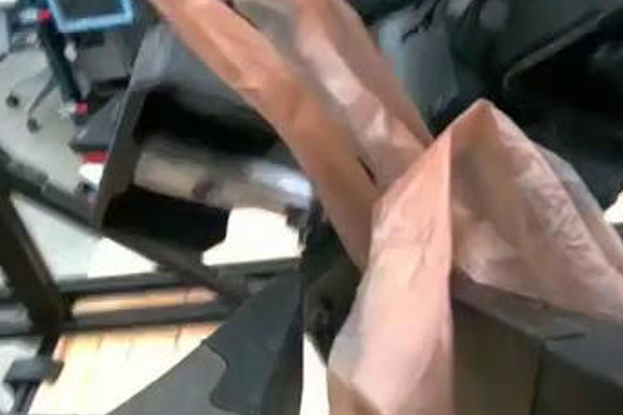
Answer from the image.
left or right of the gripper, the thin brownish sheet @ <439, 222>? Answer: Right.
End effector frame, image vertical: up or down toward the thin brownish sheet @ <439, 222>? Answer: Up.
